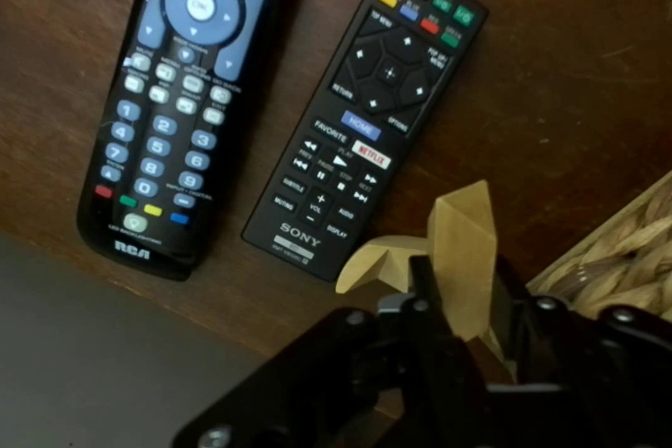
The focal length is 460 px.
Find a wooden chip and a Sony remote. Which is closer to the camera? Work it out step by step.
Wooden chip: at (461, 249), depth: about 15.8 cm
Sony remote: at (356, 137), depth: about 18.5 cm
Comparison: 15.8 < 18.5
Closer to the camera: wooden chip
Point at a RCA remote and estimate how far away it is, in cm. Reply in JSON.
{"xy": [163, 137], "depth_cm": 17.2}
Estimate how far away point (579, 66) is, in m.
0.197
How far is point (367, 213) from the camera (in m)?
0.195
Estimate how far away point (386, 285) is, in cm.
22.1
